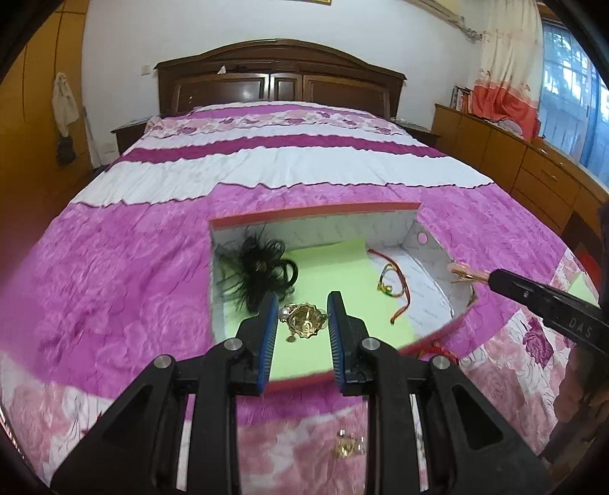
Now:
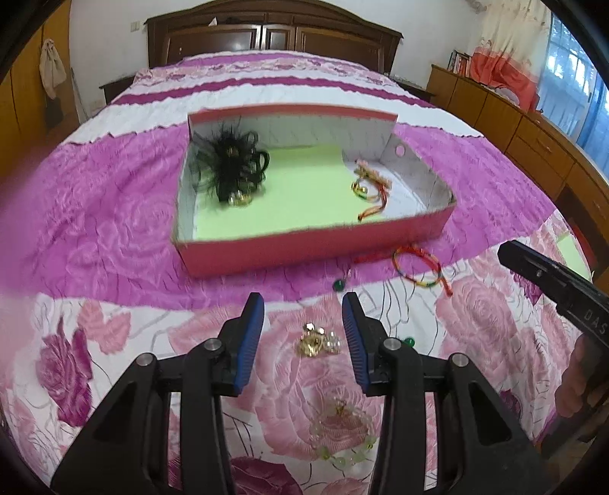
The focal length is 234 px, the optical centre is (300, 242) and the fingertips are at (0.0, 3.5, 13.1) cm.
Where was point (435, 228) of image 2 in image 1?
[456, 323]
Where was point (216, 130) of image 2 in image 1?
[240, 236]
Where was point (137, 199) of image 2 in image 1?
[162, 301]
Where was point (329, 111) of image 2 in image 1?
[354, 209]
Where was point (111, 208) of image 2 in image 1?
[136, 309]
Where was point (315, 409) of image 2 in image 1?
out of view
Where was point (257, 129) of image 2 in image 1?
[283, 235]
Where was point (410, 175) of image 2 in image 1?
[432, 264]
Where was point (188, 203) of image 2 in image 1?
[216, 313]
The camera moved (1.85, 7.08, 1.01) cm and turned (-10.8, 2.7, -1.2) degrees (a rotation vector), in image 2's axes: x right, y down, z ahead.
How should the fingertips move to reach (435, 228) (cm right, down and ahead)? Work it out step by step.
Same point in image 1: (456, 323)
Lens distortion: too large to triangulate
Depth ≈ 22.1 cm
Right of the camera ≈ 14.4 cm
Down from the camera ≈ -1.5 cm
Offset = (right, down, depth) − fingertips = (14.4, -1.5, 22.1) − (0.0, 3.5, 13.1) = (14.4, -5.0, 9.0) cm
Would the fingertips close on that exact spot? no
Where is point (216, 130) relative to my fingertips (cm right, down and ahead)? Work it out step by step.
Same point in image 1: (240, 236)
Lens distortion: too large to triangulate
Depth ≈ 23.0 cm
Right of the camera ≈ -9.5 cm
Down from the camera ≈ -12.6 cm
Offset = (right, down, depth) − fingertips = (-9.5, -12.6, 23.0) − (0.0, 3.5, 13.1) = (-9.5, -16.1, 9.9) cm
Would the fingertips close on that exact spot? no
